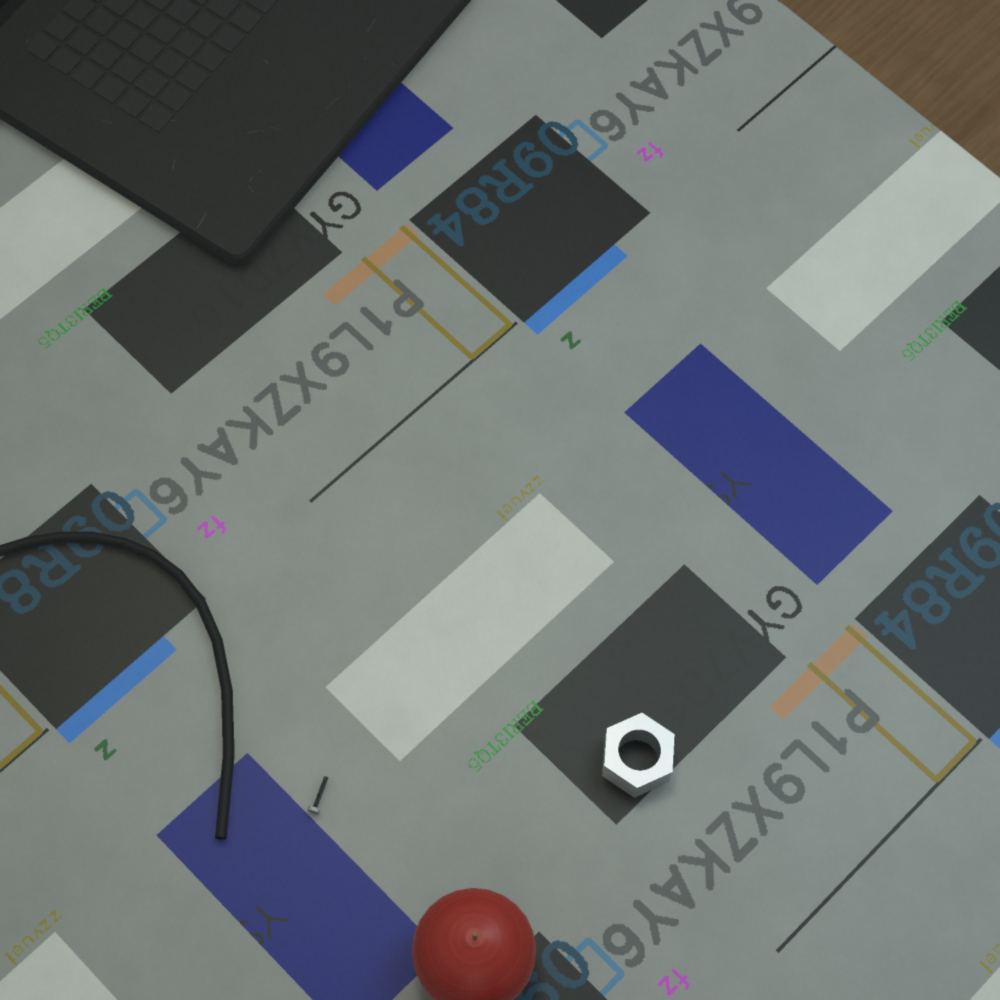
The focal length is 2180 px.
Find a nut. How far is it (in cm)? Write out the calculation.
Pixel: (646, 734)
Opposite edges: (635, 796), (641, 713)
Apparent size = sqrt((641 - 635)^2 + (796 - 713)^2) = 83 px
Physical size: about 4.7 cm
Depth = focal length * physical size / apparent size = 2180 * 4.7 / 83 = 123.4 cm
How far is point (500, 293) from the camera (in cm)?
137.7
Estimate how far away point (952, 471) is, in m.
1.33
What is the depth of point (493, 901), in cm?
116.6
